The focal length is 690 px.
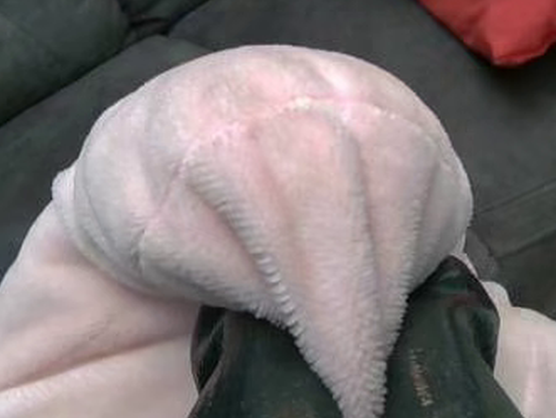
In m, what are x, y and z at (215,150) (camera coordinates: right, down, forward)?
(-0.007, -0.006, 0.073)

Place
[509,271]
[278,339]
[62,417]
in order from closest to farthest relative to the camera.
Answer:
1. [278,339]
2. [62,417]
3. [509,271]

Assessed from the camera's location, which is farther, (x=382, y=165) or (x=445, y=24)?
(x=445, y=24)

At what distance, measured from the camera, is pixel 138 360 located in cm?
11.5

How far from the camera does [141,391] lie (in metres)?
0.11

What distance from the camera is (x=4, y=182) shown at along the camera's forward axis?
0.67 m

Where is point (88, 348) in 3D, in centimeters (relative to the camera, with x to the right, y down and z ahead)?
(-3.3, 2.4, 11.7)

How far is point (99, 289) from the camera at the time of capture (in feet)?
0.38

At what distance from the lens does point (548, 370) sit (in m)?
0.13

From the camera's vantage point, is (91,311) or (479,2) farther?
(479,2)

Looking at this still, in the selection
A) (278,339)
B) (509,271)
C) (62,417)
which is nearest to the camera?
(278,339)

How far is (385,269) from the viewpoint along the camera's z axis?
0.232 feet

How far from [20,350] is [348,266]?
7.7cm

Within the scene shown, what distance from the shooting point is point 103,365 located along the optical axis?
0.379 ft

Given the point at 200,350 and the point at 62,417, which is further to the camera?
the point at 62,417

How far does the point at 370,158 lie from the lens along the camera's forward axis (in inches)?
2.98

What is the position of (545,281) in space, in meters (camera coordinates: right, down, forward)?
(0.244, 0.066, 0.619)

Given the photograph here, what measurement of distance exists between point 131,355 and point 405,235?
61 millimetres

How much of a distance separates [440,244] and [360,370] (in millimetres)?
26

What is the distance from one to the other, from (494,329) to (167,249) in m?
0.04

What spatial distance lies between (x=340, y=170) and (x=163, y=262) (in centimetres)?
2.2

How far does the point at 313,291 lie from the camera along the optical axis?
0.07 m
